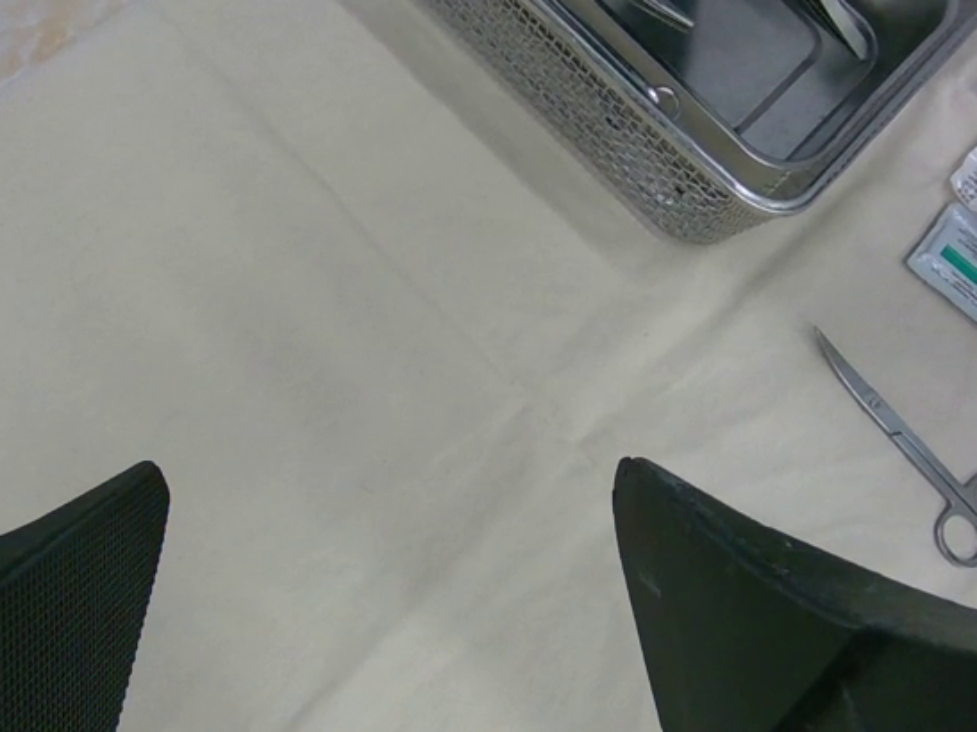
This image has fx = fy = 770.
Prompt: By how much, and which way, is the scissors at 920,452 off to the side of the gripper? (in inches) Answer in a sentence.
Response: The lateral offset of the scissors at 920,452 from the gripper fingertips is 10.2in to the right.

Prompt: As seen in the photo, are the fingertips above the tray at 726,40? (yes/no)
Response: No.

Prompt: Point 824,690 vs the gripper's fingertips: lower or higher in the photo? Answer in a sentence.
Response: In the photo, point 824,690 appears lower than the gripper's fingertips.

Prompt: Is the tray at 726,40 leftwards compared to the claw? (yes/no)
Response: No

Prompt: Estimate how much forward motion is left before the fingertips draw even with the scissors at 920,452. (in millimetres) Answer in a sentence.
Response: For the fingertips to be even with the scissors at 920,452, the arm must advance 132mm.

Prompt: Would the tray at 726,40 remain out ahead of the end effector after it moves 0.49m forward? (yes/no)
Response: No

